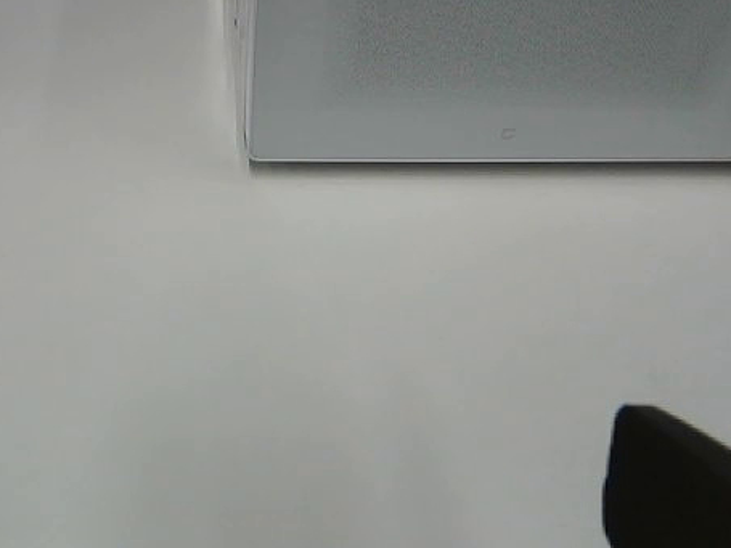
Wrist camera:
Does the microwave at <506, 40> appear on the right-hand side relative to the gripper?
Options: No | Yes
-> Yes
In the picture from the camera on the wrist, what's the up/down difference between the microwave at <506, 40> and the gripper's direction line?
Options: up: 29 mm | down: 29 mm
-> up: 29 mm
